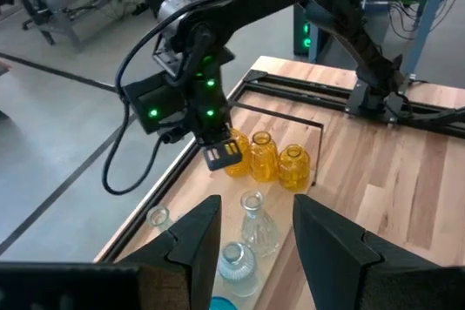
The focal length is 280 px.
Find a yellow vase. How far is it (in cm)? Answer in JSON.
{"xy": [294, 165], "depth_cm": 51.8}
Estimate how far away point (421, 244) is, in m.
0.51
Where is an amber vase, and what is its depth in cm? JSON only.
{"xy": [244, 169], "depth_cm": 60.8}
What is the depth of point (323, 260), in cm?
7.9
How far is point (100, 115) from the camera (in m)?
2.35
